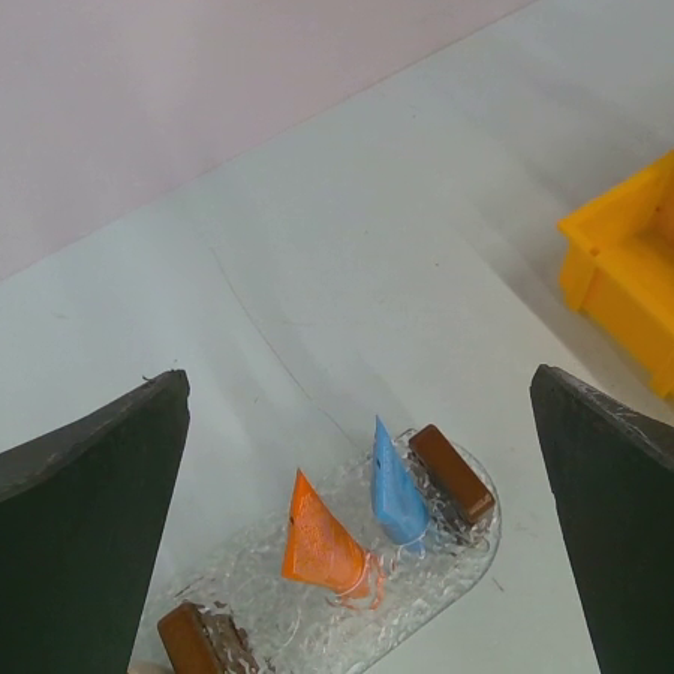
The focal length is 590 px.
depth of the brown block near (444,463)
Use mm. 336 millimeters
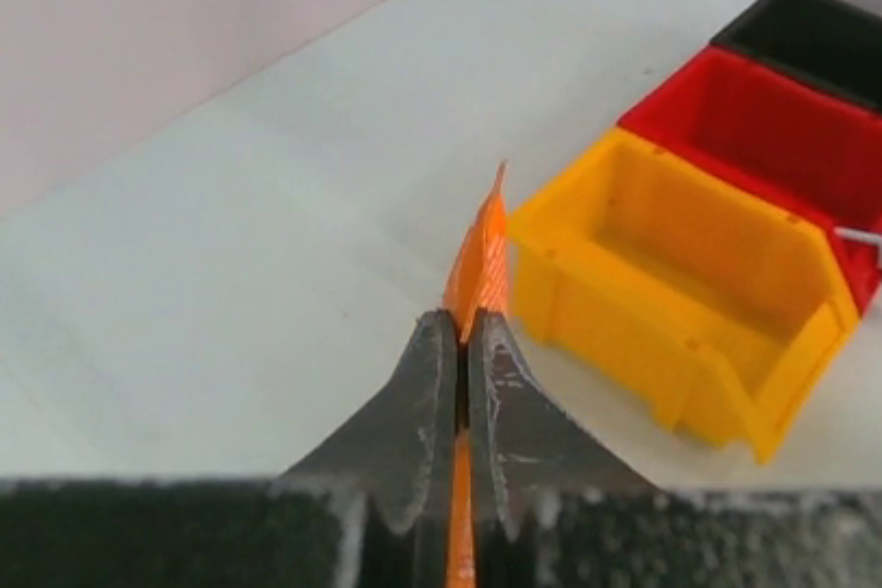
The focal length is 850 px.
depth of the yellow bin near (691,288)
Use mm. 539 millimeters
